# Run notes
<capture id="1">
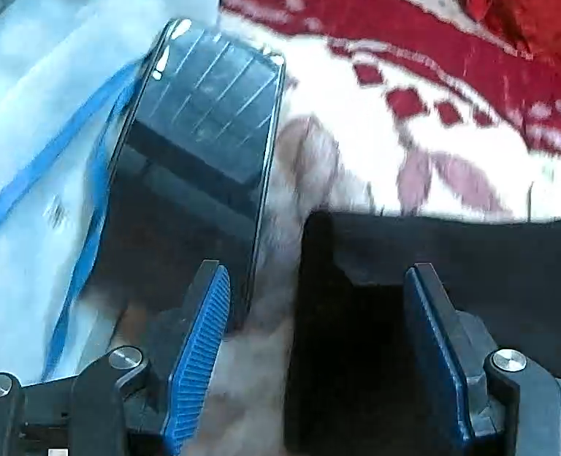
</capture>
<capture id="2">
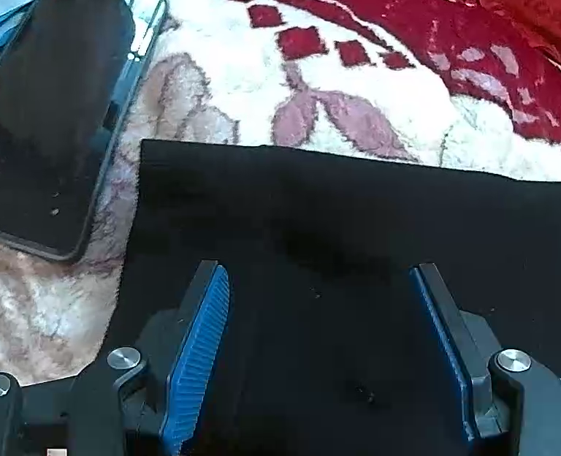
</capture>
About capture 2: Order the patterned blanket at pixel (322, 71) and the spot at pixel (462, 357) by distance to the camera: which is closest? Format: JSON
{"answer": "spot at pixel (462, 357)"}
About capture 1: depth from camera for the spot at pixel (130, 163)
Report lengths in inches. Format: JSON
{"answer_in": 7.8}
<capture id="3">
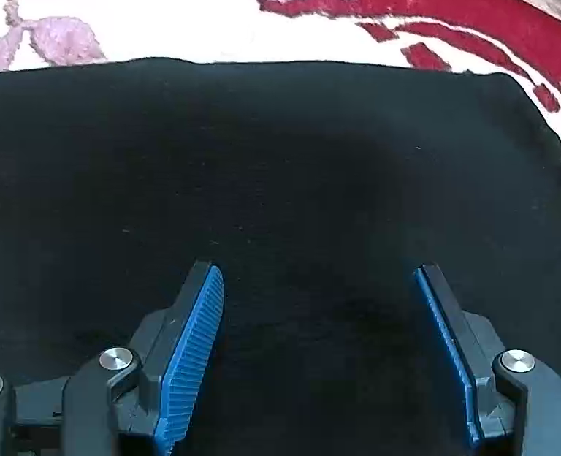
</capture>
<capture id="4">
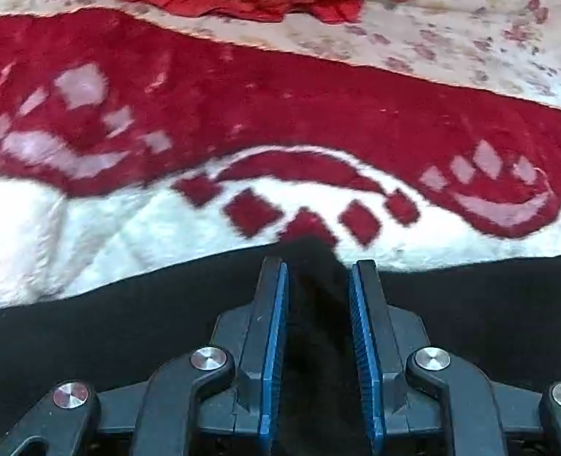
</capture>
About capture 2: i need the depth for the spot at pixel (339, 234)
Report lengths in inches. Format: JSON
{"answer_in": 6.5}
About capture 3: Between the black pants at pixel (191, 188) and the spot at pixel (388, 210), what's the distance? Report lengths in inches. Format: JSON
{"answer_in": 2.4}
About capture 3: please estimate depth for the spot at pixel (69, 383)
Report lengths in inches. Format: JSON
{"answer_in": 3.0}
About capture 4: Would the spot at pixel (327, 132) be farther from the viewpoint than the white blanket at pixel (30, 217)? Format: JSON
{"answer": true}
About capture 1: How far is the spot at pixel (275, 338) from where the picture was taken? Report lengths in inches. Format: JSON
{"answer_in": 7.7}
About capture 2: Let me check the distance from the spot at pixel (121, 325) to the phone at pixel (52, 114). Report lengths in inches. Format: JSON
{"answer_in": 4.1}
